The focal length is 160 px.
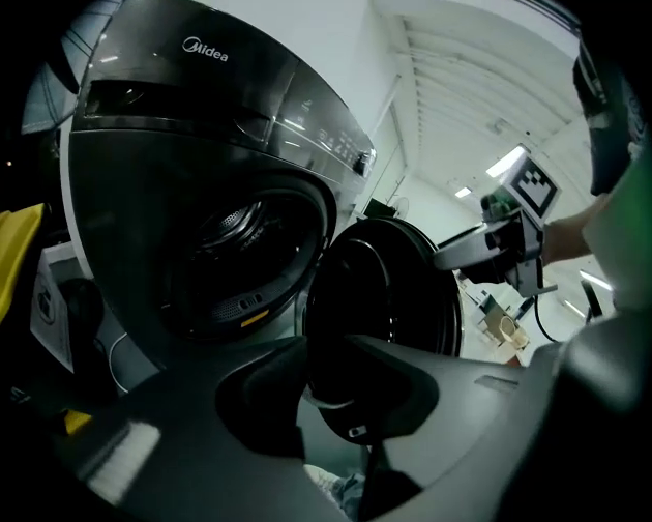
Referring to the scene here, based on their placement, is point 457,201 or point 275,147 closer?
point 275,147

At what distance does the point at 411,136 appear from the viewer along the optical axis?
8.523 feet

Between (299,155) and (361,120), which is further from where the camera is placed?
(361,120)

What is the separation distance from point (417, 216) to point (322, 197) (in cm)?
503.3

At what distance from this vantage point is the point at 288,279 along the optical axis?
50.8cm

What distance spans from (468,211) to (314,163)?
557.5 cm

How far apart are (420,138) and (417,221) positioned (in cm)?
236.4

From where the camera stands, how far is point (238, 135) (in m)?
0.131

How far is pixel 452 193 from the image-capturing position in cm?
381.9

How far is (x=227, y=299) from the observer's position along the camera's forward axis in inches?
14.33

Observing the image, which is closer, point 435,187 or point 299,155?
point 299,155

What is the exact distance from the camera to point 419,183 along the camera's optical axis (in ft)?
14.089

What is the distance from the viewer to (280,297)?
0.492 metres

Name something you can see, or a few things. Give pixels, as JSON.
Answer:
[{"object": "drum", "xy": [229, 228]}]

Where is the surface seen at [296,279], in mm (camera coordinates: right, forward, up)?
(-99, 517, -61)

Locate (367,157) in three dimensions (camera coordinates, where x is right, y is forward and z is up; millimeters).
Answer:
(105, 344, 260)

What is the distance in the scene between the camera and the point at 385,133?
2083 mm

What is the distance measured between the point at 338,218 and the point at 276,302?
0.329m
